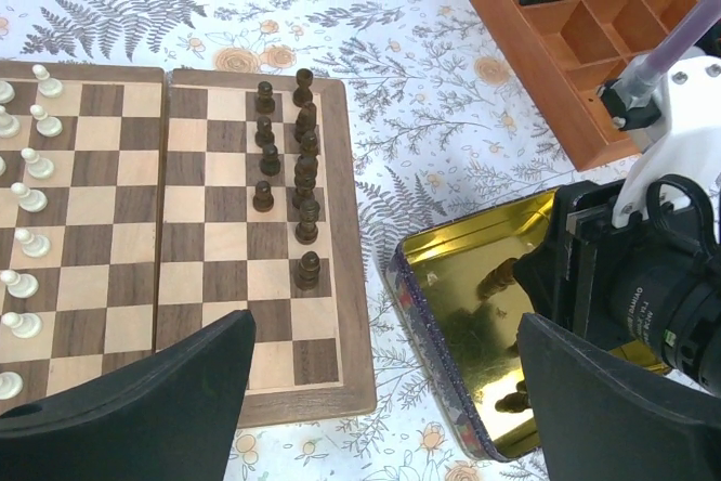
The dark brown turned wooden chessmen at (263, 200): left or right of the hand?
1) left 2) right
1
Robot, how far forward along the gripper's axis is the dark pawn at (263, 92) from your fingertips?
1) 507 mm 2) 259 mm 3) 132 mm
2
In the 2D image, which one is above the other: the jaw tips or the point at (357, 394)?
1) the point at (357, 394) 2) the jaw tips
2
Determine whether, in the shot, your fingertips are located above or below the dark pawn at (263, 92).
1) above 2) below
2
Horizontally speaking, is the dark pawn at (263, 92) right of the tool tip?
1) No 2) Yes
1
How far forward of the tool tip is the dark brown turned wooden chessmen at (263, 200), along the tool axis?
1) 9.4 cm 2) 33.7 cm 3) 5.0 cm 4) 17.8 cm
4
